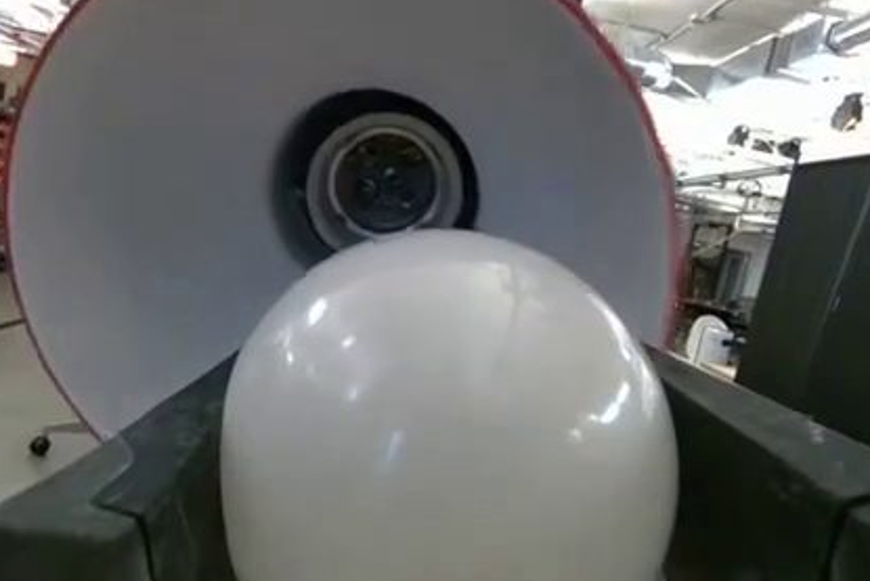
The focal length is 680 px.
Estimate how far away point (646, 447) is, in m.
0.075
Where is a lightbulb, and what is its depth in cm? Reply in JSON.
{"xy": [445, 441], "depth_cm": 7.0}
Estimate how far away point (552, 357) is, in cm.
7.5
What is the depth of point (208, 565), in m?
0.081
